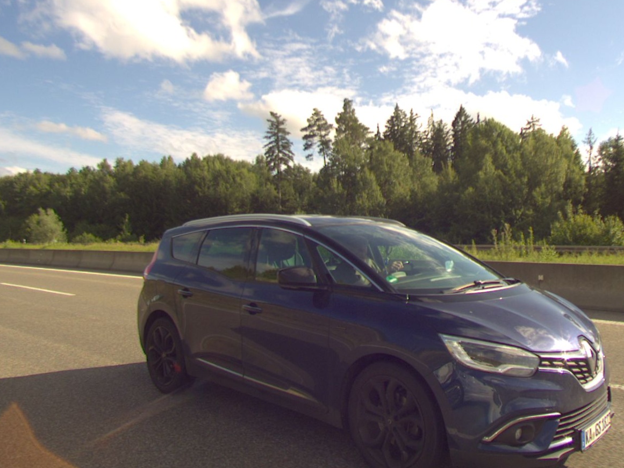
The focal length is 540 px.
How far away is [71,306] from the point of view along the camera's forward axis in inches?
480

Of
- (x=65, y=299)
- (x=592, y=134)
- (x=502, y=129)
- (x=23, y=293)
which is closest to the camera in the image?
(x=65, y=299)

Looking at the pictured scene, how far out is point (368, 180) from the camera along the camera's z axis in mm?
74802

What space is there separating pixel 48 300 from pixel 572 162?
56984 millimetres

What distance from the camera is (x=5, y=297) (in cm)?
1430

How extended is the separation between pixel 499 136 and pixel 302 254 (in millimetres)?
63751

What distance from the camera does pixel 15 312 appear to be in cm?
1139

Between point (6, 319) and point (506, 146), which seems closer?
point (6, 319)

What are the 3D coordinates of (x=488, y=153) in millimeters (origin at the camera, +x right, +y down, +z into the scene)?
(21405, -9449, 62682)

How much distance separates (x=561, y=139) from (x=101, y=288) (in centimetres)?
5563

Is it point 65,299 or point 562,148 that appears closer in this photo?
point 65,299

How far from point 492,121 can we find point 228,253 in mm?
65939

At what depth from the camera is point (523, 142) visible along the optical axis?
62.2m

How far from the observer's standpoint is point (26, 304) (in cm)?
1281

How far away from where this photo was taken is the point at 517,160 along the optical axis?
5830 centimetres

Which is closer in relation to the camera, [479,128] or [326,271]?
[326,271]

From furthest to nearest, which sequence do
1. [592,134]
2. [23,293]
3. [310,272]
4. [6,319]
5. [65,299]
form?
[592,134], [23,293], [65,299], [6,319], [310,272]

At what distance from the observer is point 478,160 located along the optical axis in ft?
213

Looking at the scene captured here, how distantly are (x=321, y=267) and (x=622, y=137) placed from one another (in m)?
60.4

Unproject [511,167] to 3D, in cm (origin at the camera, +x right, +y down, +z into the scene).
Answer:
(2271, -730, 5860)

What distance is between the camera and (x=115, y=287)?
16058 millimetres

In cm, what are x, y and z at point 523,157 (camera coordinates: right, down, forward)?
(2579, -908, 6267)

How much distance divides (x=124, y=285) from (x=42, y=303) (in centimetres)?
396
